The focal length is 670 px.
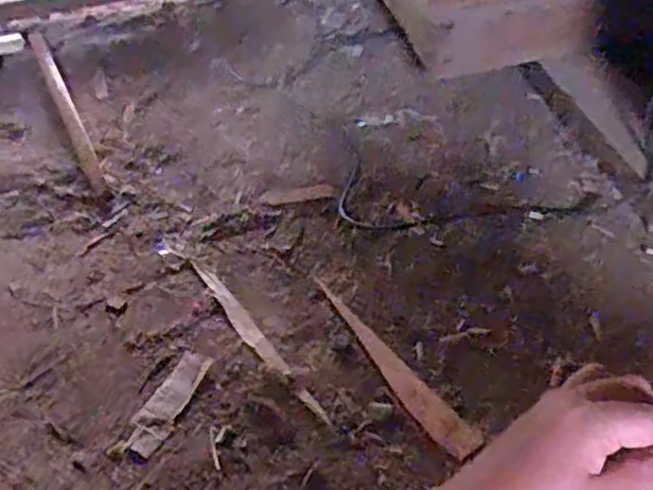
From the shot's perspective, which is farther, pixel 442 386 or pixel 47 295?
pixel 47 295

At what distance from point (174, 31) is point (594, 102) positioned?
0.910 meters

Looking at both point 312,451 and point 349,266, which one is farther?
point 349,266

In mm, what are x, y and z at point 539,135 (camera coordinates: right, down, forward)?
(338, -175, 1065)

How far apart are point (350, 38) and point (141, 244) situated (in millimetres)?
585

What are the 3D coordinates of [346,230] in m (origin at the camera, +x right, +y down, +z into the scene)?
(0.029, -0.021, 1.000)

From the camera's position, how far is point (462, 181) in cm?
104.6

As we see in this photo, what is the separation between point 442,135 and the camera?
43.56 inches

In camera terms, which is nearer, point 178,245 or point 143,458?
point 143,458

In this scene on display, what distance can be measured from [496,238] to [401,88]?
0.409 metres

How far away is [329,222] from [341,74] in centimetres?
38.0

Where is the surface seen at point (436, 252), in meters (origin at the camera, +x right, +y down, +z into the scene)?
(0.156, 0.011, 0.951)

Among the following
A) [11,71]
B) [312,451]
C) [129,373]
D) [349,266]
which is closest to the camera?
[312,451]

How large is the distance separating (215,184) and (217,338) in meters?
0.319

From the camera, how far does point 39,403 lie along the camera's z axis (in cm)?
83.7

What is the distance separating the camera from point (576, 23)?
3.478 feet

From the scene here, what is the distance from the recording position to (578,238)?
91.8 cm

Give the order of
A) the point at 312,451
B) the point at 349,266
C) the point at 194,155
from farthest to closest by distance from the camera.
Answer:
the point at 194,155 > the point at 349,266 > the point at 312,451

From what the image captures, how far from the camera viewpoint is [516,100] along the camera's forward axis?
1101mm

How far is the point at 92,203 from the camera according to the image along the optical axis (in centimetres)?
109.3

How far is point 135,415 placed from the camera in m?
0.807

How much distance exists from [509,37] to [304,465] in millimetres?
758

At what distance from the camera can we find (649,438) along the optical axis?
0.365 m
